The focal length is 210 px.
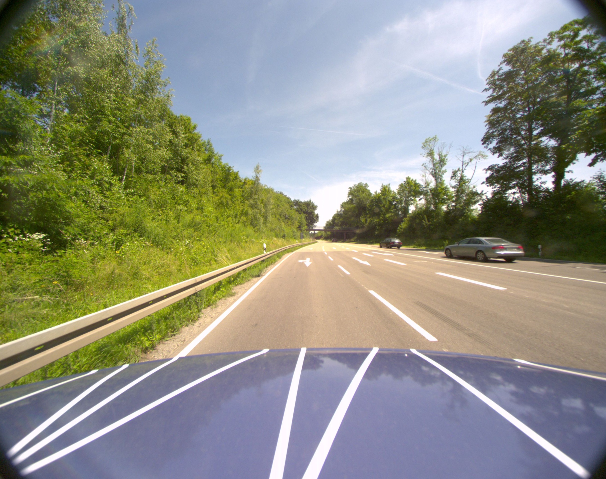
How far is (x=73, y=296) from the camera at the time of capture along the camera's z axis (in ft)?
15.5

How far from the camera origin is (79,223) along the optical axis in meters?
6.99

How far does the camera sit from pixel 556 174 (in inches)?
730

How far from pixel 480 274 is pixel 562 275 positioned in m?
2.94

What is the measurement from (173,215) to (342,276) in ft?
36.0

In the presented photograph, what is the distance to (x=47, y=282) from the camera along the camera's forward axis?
4439 millimetres

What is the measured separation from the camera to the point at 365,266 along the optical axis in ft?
41.0

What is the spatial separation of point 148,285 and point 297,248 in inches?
1003

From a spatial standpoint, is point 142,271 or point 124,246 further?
point 124,246

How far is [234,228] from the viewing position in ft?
71.9

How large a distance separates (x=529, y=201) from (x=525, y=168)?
13.8ft

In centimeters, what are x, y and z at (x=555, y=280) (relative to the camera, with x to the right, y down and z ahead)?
(888, 137, 752)

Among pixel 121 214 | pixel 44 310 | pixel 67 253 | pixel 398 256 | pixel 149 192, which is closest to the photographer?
pixel 44 310

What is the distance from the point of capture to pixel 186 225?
1403cm

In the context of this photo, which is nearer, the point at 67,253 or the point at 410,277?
the point at 67,253

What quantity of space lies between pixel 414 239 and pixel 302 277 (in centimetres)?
3683

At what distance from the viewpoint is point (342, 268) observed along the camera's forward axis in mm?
11770

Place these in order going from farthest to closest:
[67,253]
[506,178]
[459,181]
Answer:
[459,181] → [506,178] → [67,253]

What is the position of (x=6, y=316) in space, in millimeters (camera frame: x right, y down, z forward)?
(-5203, 1304, 3719)

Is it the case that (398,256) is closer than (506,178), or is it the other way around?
(398,256)

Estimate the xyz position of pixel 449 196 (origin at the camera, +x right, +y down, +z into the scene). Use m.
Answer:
(22.52, -7.02, 33.01)

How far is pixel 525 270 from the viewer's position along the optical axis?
9766 mm

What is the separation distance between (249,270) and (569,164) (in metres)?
27.4
